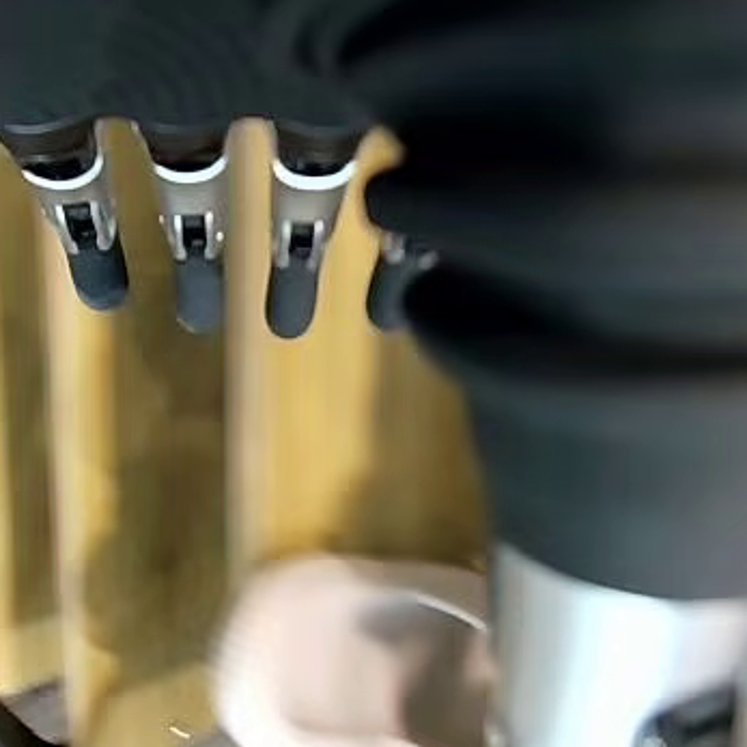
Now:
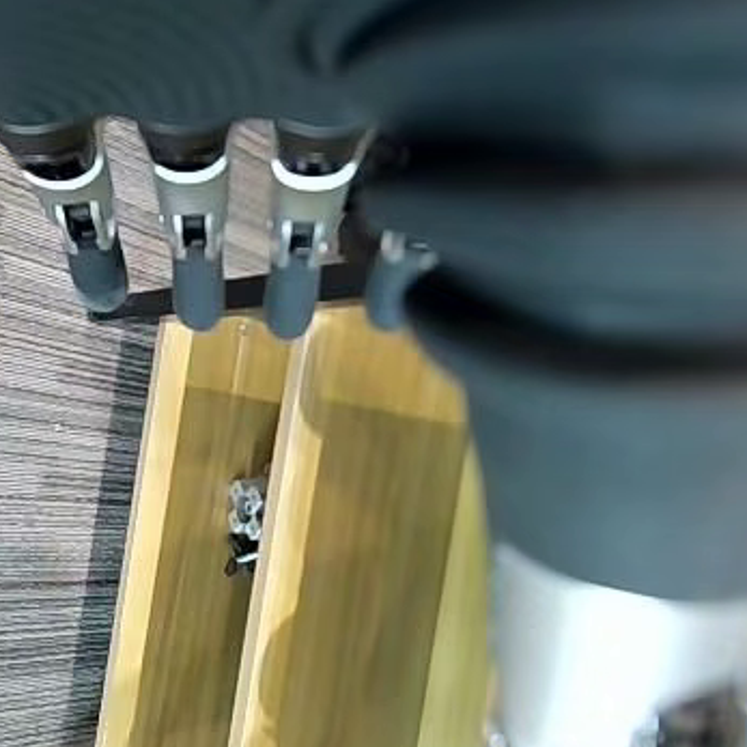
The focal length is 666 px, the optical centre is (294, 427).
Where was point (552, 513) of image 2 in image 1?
on the gripper
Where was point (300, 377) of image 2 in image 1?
hidden
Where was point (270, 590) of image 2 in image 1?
[74, 333]
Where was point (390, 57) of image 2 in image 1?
on the gripper
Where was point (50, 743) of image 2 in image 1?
out of view
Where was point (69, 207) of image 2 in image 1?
on the gripper
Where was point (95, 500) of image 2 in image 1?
out of view
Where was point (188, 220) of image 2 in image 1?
on the gripper
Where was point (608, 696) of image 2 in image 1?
on the gripper
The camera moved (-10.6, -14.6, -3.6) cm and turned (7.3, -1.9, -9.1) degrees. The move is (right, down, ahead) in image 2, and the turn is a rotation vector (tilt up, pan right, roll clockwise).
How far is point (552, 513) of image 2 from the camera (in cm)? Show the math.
Match in image 1: it moves with the camera, so can't triangulate
Depth by eye: about 6.8 cm
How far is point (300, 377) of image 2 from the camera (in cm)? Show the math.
Match in image 1: hidden, so can't triangulate
Depth by eye: about 47.9 cm
